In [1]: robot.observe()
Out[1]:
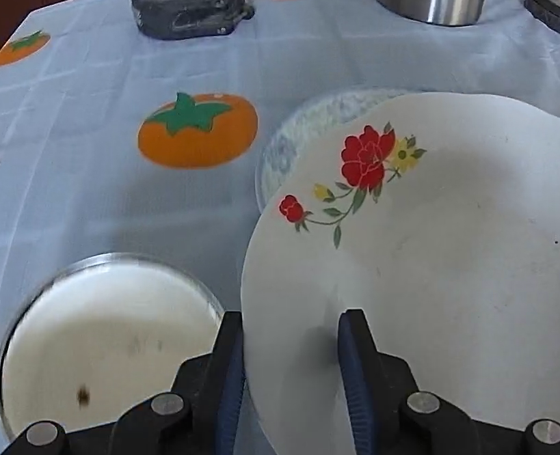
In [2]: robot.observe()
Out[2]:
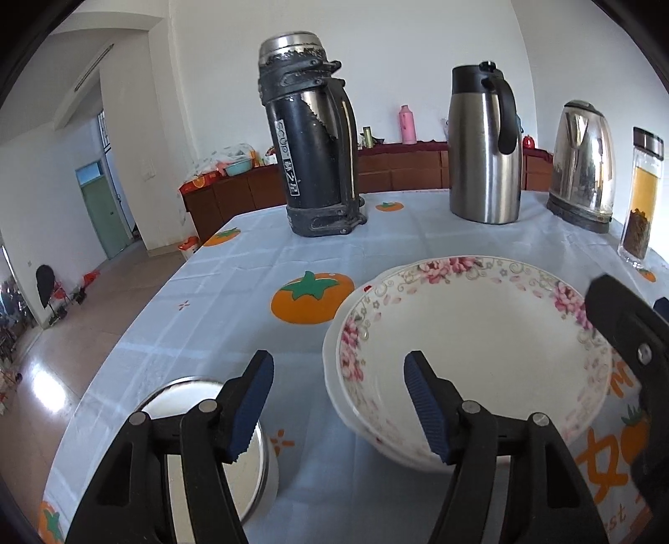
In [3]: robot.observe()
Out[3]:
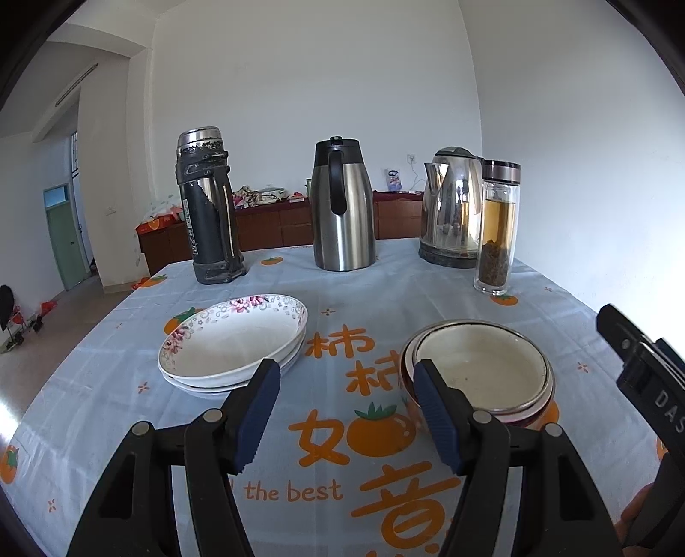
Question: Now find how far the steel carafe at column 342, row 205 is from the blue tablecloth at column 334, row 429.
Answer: Approximately 34.4 cm

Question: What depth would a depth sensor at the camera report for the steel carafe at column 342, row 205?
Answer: Approximately 42.5 cm

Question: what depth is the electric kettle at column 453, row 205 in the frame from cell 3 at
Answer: Approximately 47.3 cm

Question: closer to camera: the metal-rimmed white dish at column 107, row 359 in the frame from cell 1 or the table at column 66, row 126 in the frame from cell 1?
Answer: The metal-rimmed white dish

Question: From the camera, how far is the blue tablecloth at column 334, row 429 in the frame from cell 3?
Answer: Approximately 20.1 cm

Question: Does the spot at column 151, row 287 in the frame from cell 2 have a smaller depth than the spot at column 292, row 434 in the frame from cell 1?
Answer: No

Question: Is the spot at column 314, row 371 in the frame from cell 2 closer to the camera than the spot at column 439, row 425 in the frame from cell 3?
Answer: No

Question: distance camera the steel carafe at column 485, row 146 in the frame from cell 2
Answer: Approximately 28.3 cm

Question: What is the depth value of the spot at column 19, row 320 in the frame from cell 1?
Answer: Approximately 15.3 cm

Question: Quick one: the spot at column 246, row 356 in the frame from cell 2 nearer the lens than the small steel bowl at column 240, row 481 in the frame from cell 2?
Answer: No

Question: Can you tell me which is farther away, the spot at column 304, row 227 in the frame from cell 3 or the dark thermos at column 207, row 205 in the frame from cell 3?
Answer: The spot at column 304, row 227 in the frame from cell 3

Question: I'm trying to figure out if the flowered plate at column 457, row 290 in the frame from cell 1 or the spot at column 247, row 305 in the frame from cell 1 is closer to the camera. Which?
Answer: The spot at column 247, row 305 in the frame from cell 1

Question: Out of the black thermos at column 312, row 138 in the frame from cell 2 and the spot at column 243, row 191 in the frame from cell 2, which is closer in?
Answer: The black thermos at column 312, row 138 in the frame from cell 2

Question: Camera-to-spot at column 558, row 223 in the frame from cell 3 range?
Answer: Approximately 134.8 cm

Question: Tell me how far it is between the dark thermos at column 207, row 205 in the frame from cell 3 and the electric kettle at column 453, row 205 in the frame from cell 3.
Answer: Approximately 48.2 cm

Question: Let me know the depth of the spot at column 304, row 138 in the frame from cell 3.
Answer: Approximately 212.0 cm

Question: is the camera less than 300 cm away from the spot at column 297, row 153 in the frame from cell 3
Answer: Yes

